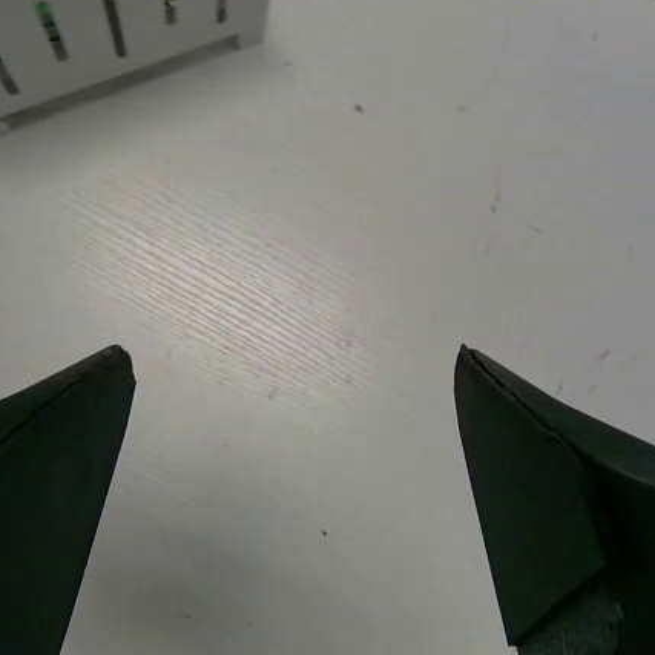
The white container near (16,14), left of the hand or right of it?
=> Left.
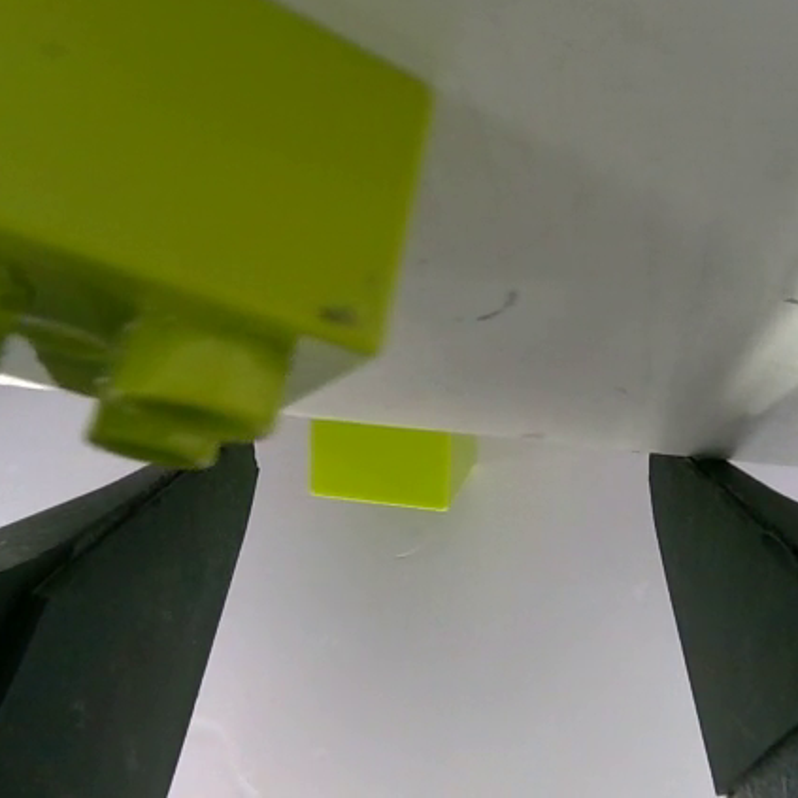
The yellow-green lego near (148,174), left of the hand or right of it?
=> Left.
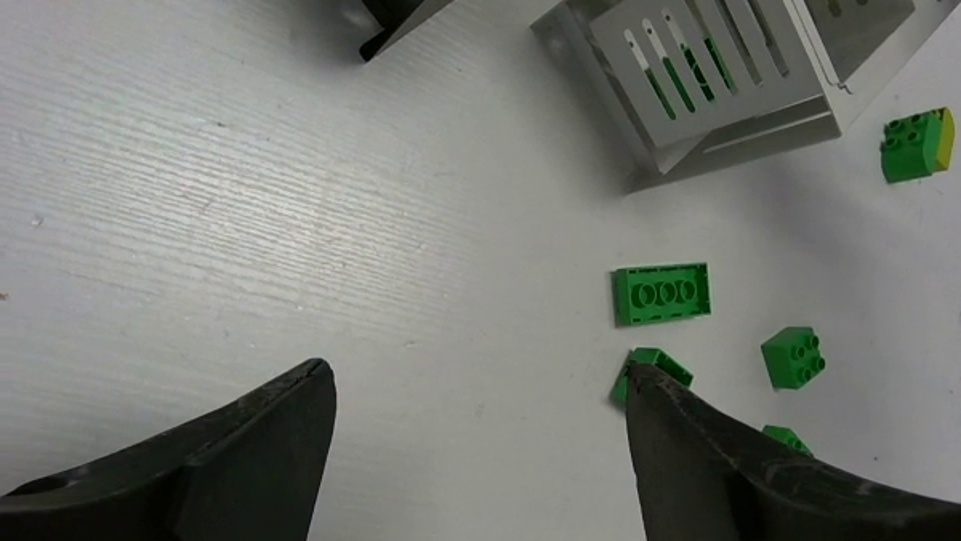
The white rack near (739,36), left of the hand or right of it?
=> Right.
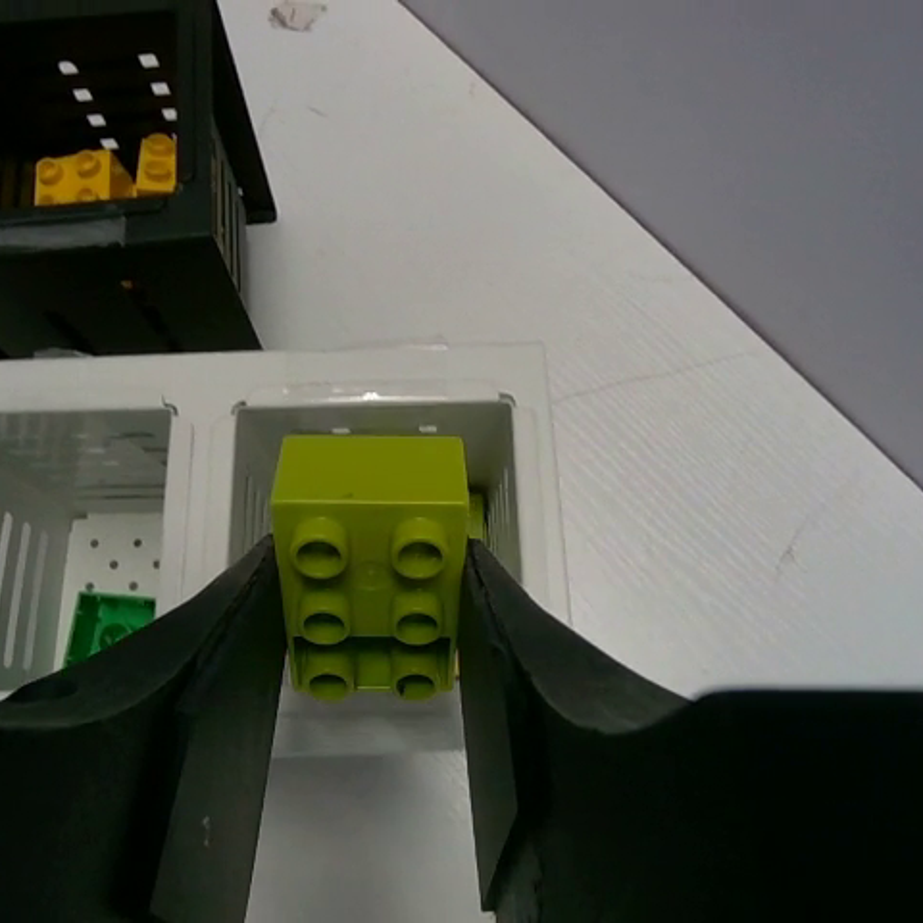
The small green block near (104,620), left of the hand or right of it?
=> Left.
